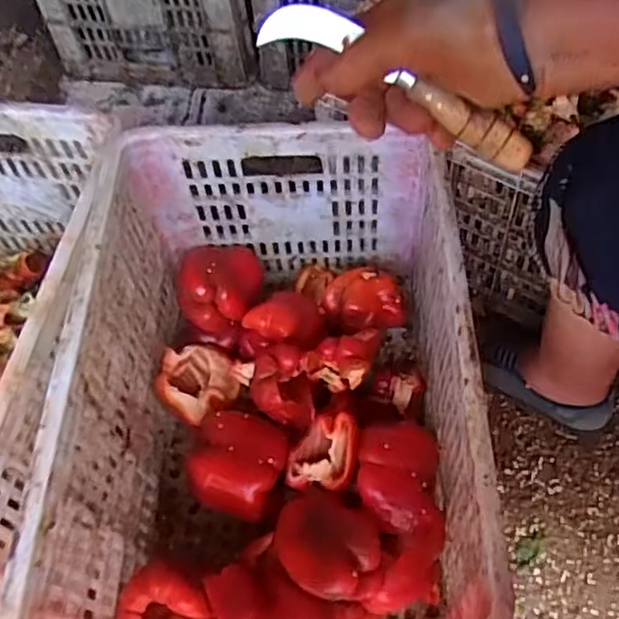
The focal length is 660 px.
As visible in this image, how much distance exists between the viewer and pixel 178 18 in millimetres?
1087

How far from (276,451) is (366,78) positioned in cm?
47.8

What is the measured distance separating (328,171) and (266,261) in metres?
0.198

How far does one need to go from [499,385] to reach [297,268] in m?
0.316

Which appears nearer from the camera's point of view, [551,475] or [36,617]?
[36,617]

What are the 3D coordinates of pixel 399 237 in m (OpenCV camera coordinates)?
(0.120, -0.095, 0.860)

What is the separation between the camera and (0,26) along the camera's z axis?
51.28 inches

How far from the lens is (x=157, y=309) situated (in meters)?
0.838

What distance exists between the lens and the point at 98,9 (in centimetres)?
109.7

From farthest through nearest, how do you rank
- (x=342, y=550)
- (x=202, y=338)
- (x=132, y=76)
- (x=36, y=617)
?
(x=132, y=76) > (x=202, y=338) > (x=342, y=550) > (x=36, y=617)

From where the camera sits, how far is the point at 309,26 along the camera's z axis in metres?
0.395

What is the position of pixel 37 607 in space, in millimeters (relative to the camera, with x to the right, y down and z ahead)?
(-193, 213, 525)

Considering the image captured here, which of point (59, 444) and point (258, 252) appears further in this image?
point (258, 252)

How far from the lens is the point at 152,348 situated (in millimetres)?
814

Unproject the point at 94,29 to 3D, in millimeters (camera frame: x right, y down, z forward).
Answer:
(-353, -469, 1130)

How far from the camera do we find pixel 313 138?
0.719 metres

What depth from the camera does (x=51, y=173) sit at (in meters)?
0.844

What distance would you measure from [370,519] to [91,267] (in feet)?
1.193

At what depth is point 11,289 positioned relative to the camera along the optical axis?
3.105ft

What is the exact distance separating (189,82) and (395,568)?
89.5 centimetres

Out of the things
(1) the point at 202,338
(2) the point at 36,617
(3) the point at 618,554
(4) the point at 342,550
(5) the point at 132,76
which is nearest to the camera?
(2) the point at 36,617

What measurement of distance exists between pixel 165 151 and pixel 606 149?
1.542 ft

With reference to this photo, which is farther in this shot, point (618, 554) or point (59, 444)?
point (618, 554)
